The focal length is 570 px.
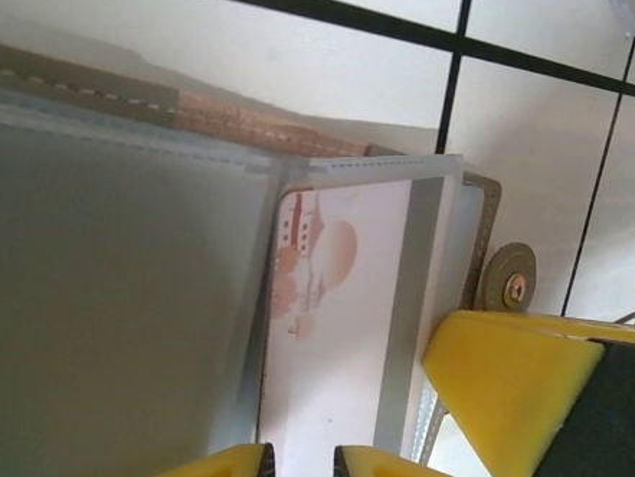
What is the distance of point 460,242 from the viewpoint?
0.479ft

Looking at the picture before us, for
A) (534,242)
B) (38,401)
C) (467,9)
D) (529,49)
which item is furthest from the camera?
(534,242)

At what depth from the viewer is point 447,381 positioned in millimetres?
132

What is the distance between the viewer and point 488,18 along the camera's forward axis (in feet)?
0.435

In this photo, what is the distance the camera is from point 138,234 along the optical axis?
8.5 cm

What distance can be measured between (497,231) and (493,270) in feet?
0.041

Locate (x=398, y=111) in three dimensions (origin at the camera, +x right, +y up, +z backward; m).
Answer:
(0.017, 0.026, -0.119)

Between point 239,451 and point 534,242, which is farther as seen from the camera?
point 534,242

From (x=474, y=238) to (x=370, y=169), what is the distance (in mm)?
54

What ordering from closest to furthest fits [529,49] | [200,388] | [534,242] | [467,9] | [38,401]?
[38,401], [200,388], [467,9], [529,49], [534,242]

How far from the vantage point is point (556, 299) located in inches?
8.20

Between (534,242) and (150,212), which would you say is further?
(534,242)

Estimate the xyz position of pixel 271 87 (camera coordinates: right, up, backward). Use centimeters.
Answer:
(-0.8, 2.5, -9.5)

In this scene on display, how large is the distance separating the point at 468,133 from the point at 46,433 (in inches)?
4.35

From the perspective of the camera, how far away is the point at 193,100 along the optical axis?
8.6cm

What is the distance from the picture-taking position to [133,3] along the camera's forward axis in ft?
0.250

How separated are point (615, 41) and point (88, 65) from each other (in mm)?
168

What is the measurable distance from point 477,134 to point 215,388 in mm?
88

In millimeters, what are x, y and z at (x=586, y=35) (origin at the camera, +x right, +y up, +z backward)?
(77, 58, -168)

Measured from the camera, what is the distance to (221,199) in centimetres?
9.4

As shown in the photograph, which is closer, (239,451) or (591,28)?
(239,451)

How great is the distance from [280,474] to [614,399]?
66 mm

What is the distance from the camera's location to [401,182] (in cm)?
11.8
